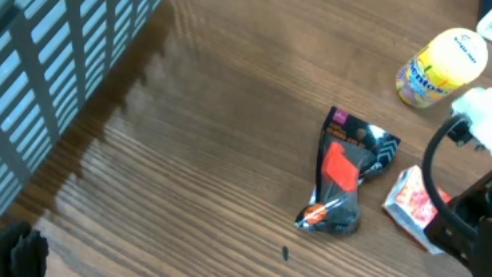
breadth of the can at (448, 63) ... 5.2 cm
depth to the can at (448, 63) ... 43.7 cm
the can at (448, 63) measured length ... 10.9 cm
